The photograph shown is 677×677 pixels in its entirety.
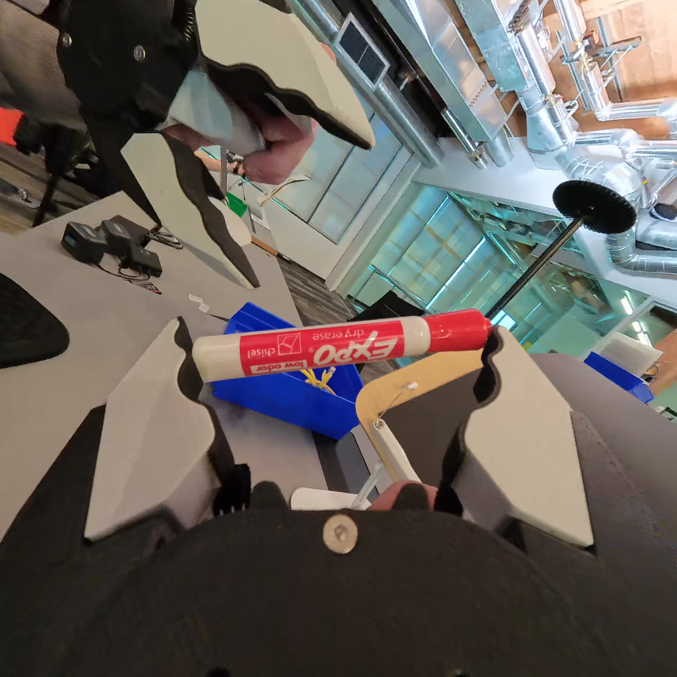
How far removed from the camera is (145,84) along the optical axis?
133mm

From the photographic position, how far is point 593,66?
2151 mm

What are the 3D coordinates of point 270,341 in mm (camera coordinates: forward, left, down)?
(110, 26, 1)

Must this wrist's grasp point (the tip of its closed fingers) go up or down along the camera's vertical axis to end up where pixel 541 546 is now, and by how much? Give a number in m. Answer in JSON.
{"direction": "down", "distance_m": 0.053}

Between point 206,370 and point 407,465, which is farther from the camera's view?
point 407,465

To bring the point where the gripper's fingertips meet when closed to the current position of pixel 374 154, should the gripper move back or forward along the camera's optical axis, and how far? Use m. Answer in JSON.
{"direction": "forward", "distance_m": 4.688}

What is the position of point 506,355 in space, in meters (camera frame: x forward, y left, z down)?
(0.101, -0.060, 0.006)

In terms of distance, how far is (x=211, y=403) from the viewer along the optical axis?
0.456m

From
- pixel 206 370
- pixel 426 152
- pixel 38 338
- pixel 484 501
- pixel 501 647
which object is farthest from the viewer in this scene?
pixel 426 152

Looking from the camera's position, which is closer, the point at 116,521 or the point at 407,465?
the point at 116,521

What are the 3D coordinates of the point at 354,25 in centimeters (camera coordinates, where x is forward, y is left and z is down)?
(324.2, -18.7, -357.2)

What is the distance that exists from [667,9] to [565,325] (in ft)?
12.690

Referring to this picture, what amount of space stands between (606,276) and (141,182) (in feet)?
15.180

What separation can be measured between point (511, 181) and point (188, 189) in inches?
165.52

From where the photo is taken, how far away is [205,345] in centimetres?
10.8

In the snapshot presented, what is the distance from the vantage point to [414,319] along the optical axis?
0.117m

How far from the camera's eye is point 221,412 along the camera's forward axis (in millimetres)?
453

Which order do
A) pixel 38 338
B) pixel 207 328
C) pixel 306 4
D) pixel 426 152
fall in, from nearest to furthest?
1. pixel 38 338
2. pixel 207 328
3. pixel 306 4
4. pixel 426 152

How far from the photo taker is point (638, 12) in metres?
2.036

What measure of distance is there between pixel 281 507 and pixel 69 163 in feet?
7.720

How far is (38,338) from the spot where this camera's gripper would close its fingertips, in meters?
0.417

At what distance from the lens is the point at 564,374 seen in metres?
0.439

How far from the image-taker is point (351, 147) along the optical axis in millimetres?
4636

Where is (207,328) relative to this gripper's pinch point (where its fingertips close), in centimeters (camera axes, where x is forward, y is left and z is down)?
(47.0, 28.7, -0.8)

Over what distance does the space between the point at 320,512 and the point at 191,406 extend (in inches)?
1.88

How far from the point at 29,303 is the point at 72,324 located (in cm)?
5.1
